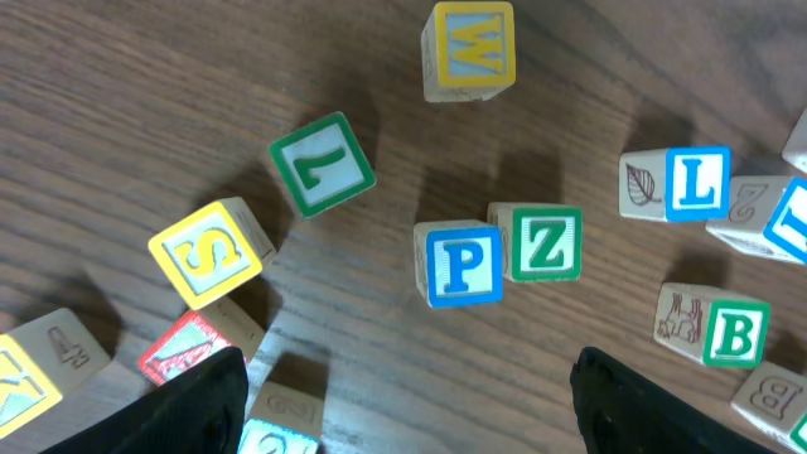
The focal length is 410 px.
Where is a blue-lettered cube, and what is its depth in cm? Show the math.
Pixel: (673, 178)
Edges: (675, 148), (675, 221)
Span in the image = 221 - 148 = 73 px
Physical span ~ 3.0 cm
Depth = focal length * physical span / span in the image = 410 * 3.0 / 73 = 16.8 cm
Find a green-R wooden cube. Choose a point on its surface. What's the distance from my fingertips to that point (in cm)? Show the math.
Where the fingertips would meet: pixel (402, 372), depth ~ 9.5 cm
Green-R wooden cube: pixel (318, 155), depth ~ 14.6 cm
Ahead = object depth - fingertip depth = 14.6 - 9.5 = 5.1 cm
Right of the fingertips ~ -3.0 cm
Down from the fingertips ~ -5.9 cm
Distance = sqrt(ahead**2 + right**2 + down**2) = sqrt(5.1**2 + (-3.0)**2 + (-5.9)**2) = 8.4 cm
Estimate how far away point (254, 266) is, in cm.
14.8
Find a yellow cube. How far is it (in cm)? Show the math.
Pixel: (214, 251)
Edges: (169, 278), (256, 223)
Span in the image = sqrt((256 - 169)**2 + (278 - 223)**2) = 103 px
Physical span ~ 3.6 cm
Depth = focal length * physical span / span in the image = 410 * 3.6 / 103 = 14.3 cm
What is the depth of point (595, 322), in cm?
20.3
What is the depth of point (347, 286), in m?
0.184
